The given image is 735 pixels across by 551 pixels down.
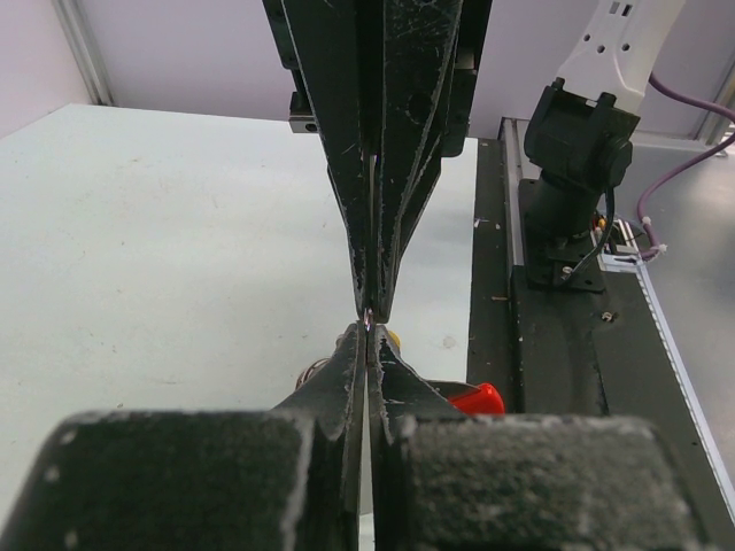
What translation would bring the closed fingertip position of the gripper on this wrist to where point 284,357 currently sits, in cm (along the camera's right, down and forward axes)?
(-6.7, 4.4, 20.7)

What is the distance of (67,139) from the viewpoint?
2.130 ft

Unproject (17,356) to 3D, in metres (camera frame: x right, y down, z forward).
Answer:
(-0.280, 0.061, 0.351)

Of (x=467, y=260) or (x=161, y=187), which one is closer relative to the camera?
(x=467, y=260)

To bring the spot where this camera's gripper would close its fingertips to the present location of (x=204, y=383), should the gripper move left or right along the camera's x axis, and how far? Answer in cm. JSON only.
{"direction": "left", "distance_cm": 12.3}

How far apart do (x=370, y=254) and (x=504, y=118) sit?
66.3 centimetres

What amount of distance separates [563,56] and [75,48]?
0.79 m

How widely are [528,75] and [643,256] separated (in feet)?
1.20

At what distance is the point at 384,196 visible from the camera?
0.478 feet

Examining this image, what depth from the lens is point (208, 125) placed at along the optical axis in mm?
695

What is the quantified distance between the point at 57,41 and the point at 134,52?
110 mm

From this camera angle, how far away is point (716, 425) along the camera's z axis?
0.32m

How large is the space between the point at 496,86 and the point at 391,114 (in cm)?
65.4

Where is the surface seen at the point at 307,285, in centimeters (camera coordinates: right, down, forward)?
(-6.0, 0.6, 42.0)

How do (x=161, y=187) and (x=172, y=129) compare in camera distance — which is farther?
(x=172, y=129)

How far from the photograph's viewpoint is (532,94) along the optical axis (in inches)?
27.47

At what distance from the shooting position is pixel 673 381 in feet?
1.13

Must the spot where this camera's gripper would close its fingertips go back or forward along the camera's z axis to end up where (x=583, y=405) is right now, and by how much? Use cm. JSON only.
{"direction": "forward", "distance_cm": 17.6}

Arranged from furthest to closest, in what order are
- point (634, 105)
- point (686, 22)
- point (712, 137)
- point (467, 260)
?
point (712, 137) → point (686, 22) → point (467, 260) → point (634, 105)

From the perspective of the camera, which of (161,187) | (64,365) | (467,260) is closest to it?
(64,365)

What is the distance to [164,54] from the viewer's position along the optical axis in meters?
0.75

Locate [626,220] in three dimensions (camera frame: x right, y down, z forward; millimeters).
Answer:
(294, -67, 513)

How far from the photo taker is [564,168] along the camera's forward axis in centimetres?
40.4

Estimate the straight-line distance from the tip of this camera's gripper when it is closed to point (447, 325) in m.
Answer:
0.25

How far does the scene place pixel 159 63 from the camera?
0.76 m

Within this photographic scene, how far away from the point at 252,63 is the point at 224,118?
0.11 m

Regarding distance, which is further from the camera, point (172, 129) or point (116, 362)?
point (172, 129)
